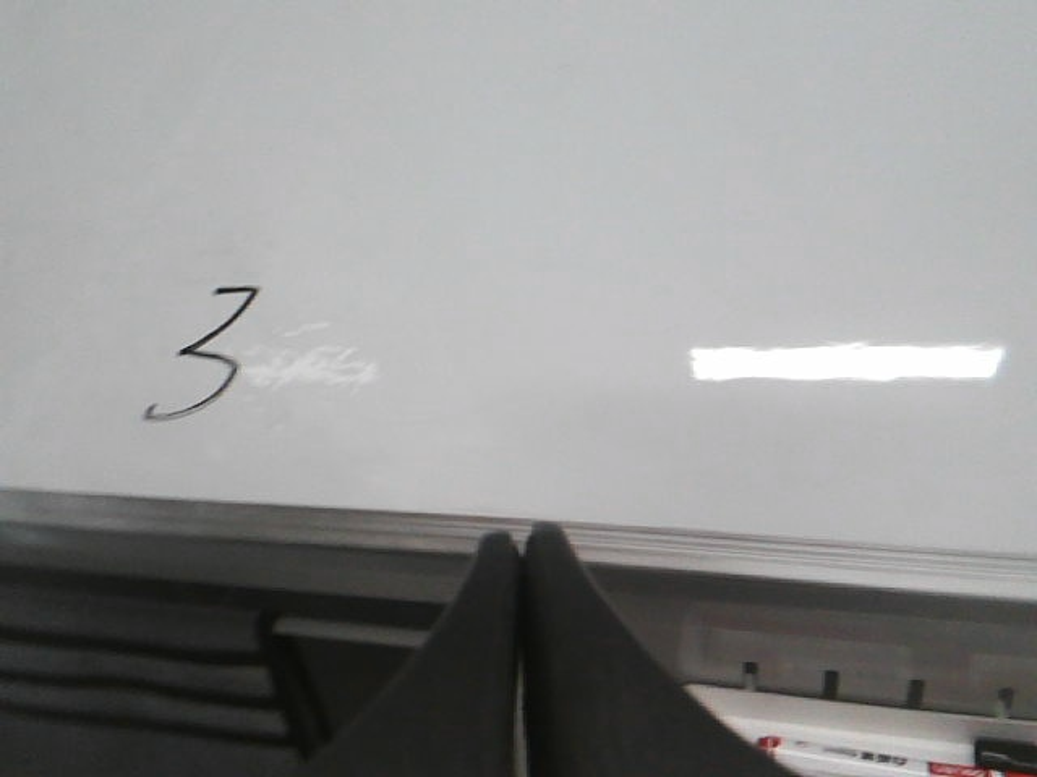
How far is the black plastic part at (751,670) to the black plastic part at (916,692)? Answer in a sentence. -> As the crow flies, the black plastic part at (751,670) to the black plastic part at (916,692) is 8.0 cm.
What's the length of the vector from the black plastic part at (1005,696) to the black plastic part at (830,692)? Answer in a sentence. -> The vector from the black plastic part at (1005,696) to the black plastic part at (830,692) has a length of 8.0 cm.
